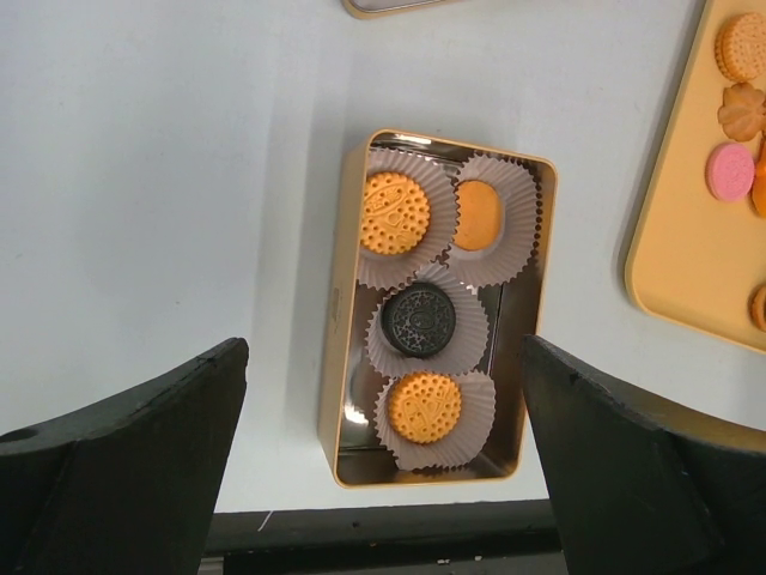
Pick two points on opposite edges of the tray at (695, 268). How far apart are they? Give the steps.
True size ≈ 21.9 cm
Opposite edges: (695, 37), (695, 328)
Apparent size = 328 − 37 = 291 px
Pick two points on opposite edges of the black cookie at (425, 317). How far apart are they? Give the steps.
True size ≈ 4.6 cm
Opposite edges: (388, 340), (451, 302)
Apparent size = √((451 − 388)² + (340 − 302)²) = 74 px
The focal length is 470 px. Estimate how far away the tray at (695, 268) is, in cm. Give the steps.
Depth = focal length × true size ÷ apparent size = 470 × 21.9 ÷ 291 = 35.4 cm
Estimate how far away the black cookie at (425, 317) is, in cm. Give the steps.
Depth = focal length × true size ÷ apparent size = 470 × 4.6 ÷ 74 = 29.2 cm
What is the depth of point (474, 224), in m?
0.288
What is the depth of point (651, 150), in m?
0.343
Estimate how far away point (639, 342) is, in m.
0.361
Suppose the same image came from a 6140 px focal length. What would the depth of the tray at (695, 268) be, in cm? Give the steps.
Depth = focal length × true size ÷ apparent size = 6140 × 21.9 ÷ 291 = 462.1 cm
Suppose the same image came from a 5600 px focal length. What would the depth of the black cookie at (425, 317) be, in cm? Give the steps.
Depth = focal length × true size ÷ apparent size = 5600 × 4.6 ÷ 74 = 348.1 cm
